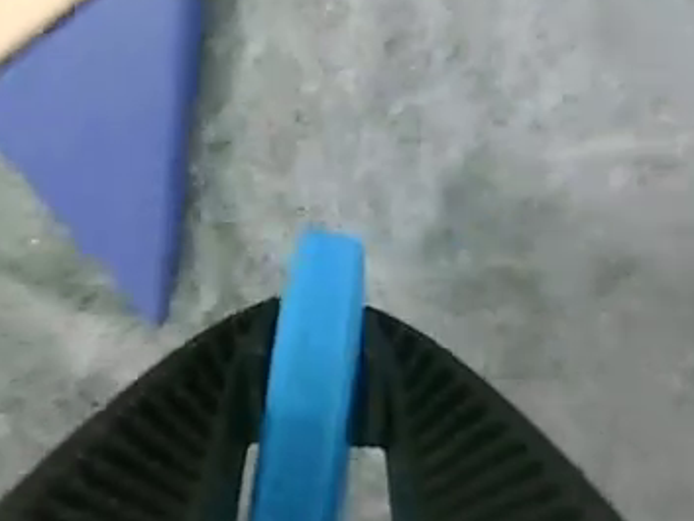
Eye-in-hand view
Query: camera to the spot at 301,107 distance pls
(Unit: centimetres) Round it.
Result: The spot at 301,107 sits about 14 centimetres away.
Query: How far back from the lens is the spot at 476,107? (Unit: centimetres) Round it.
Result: 14 centimetres.
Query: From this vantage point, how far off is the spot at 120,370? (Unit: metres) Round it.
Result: Roughly 0.17 metres from the viewpoint.
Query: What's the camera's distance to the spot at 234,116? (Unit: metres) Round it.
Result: The camera is 0.14 metres from the spot at 234,116.
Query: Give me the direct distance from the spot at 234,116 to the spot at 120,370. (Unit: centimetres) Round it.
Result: The distance is about 6 centimetres.
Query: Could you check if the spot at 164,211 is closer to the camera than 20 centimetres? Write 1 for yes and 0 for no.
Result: 1
